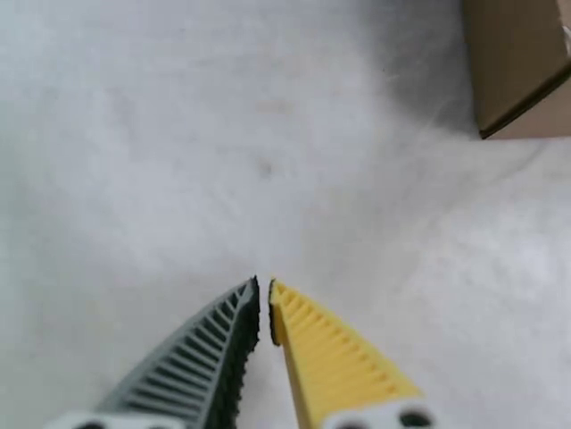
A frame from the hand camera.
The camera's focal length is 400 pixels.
depth at the spot at (23,35) (mm) = 171
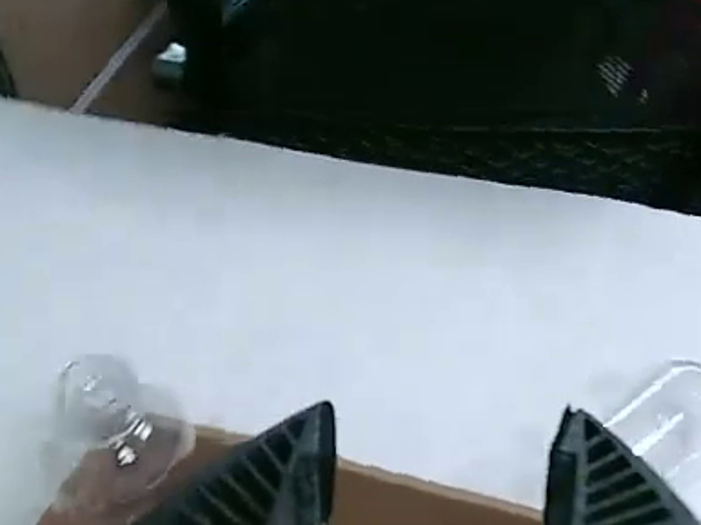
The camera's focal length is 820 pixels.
depth at the spot at (291,411) (mm) = 344
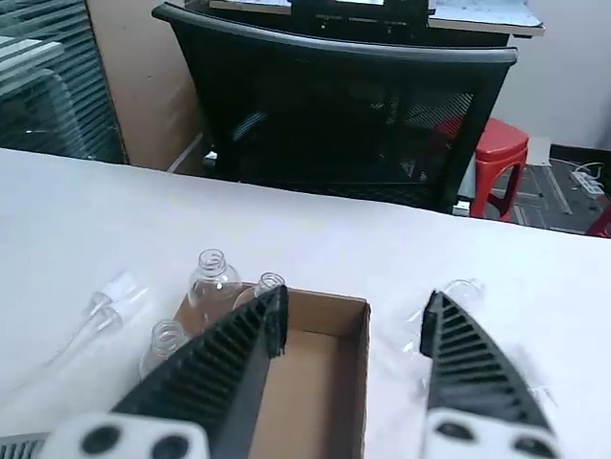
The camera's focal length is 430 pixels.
depth at the spot at (206,387) (mm) = 88
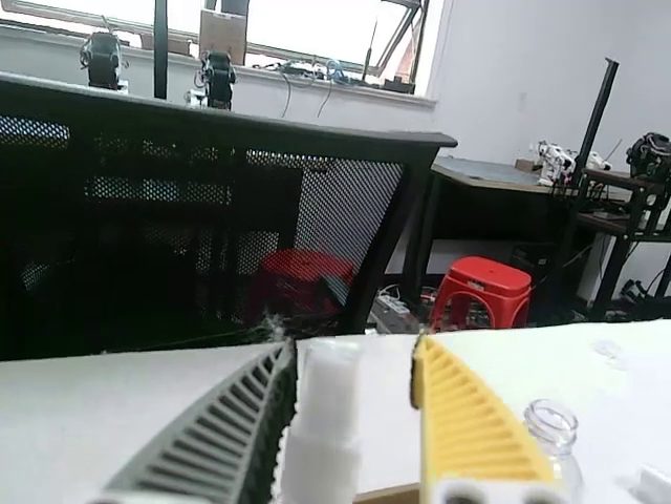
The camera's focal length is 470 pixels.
depth at the spot at (200,426) (mm) = 90
